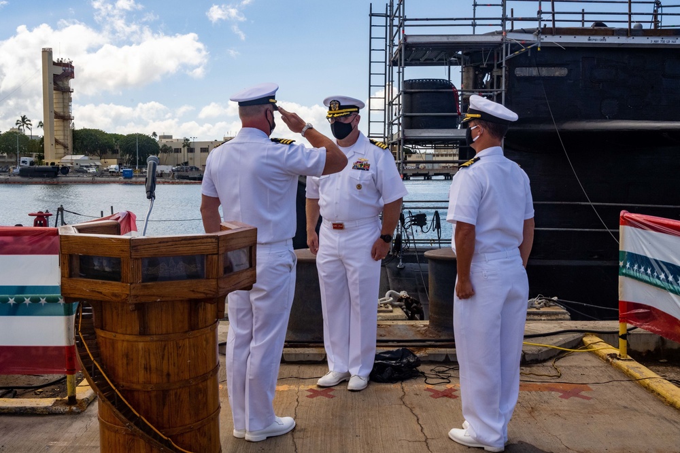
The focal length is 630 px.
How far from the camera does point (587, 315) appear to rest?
988 cm

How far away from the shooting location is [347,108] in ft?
16.1

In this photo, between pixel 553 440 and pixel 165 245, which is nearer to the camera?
pixel 165 245

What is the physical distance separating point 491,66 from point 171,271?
10725mm

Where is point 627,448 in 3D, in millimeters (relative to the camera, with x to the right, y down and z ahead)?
(1656, 1281, 3631)

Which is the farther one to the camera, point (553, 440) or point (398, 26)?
point (398, 26)

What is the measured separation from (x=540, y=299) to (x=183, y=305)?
19.0 feet

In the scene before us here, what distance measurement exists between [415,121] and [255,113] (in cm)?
846

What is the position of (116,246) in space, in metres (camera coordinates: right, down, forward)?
(-0.83, 0.08, 2.35)

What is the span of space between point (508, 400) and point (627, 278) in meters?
2.18

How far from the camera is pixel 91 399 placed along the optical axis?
4.35 metres

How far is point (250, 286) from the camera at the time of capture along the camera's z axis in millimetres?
2840

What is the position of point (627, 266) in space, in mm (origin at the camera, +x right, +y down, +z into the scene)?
(2439, 340, 5336)

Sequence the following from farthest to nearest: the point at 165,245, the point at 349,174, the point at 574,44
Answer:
the point at 574,44, the point at 349,174, the point at 165,245

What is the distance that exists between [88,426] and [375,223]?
2.45 m

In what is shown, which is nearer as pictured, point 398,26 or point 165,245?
point 165,245

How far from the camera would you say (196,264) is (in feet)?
8.07

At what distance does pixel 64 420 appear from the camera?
4.08m

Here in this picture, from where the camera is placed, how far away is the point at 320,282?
504cm

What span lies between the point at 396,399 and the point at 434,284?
65.7 inches

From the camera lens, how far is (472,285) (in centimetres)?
369

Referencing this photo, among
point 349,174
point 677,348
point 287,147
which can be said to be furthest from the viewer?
point 677,348

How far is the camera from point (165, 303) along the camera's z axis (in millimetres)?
2463
